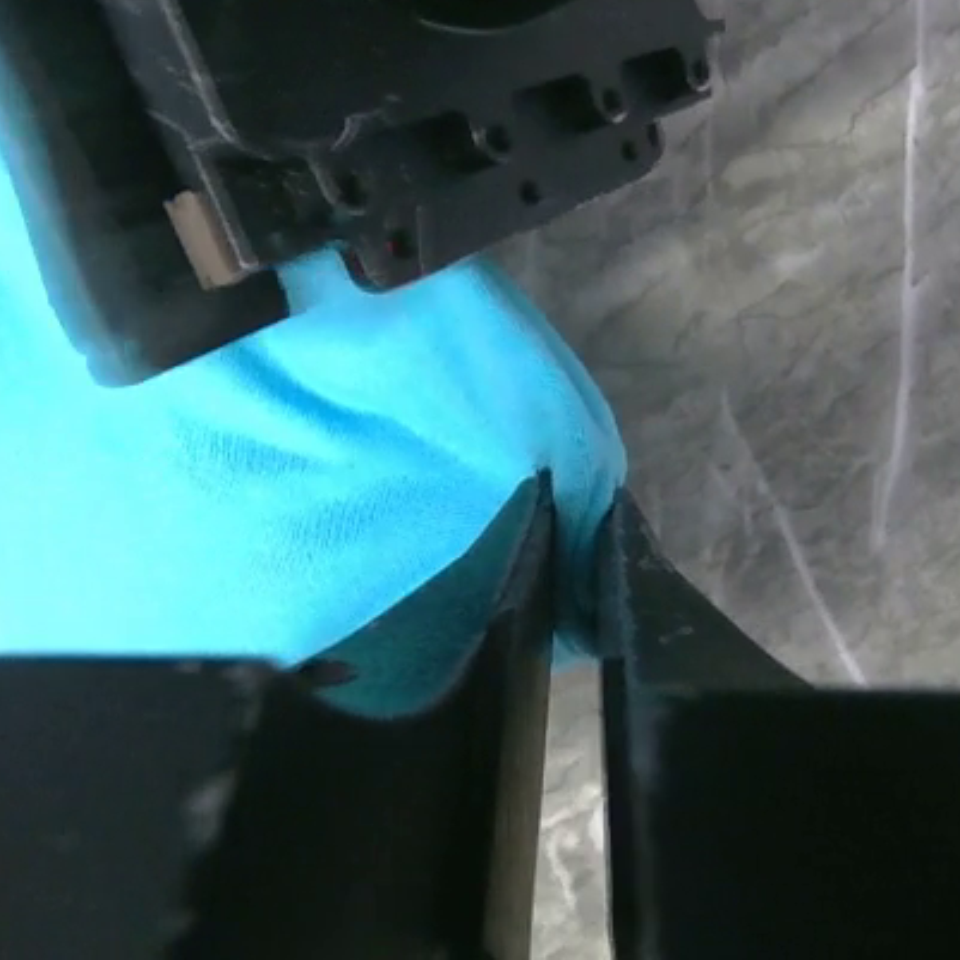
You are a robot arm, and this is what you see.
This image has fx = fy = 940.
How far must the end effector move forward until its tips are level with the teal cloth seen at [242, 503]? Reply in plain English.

Depth-wise, along the approach, the teal cloth seen at [242, 503] lies in front of the fingers by 1.7 centimetres.

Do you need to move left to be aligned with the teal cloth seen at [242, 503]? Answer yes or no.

yes

